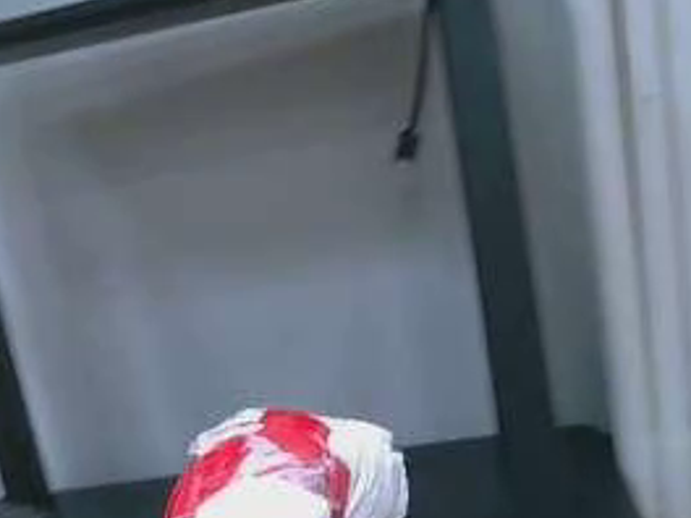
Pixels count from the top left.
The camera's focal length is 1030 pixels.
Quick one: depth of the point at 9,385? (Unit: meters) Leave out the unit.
1.037
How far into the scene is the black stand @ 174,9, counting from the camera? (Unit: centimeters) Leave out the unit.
79.8
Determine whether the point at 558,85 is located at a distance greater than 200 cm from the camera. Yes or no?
no
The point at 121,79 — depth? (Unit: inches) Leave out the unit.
42.8
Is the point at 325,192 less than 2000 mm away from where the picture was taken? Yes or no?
yes
